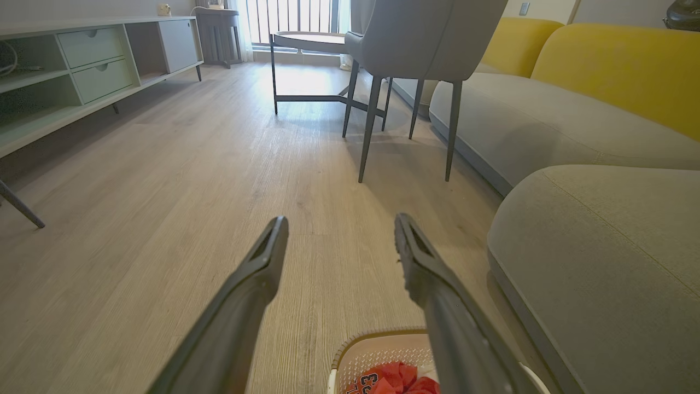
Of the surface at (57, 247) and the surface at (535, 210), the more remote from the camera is the surface at (57, 247).
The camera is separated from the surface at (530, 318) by 0.528 meters.
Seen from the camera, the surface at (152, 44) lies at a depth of 1.748 meters.
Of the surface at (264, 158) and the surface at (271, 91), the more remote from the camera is the surface at (271, 91).
